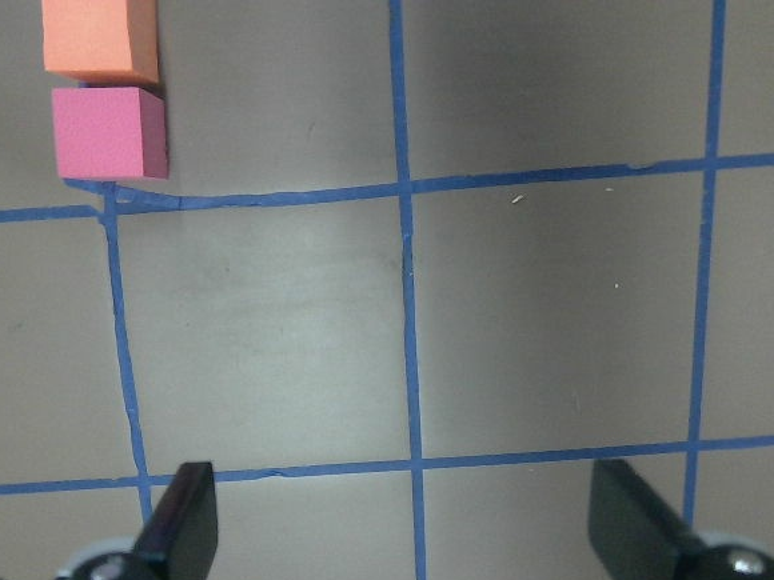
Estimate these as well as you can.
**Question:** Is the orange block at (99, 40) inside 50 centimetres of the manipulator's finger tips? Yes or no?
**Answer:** yes

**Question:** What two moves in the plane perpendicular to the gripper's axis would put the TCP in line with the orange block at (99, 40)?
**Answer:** 19.0 centimetres left, 16.6 centimetres up

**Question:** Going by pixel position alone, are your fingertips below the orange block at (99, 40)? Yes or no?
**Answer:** yes

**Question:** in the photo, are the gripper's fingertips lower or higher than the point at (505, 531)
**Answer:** higher

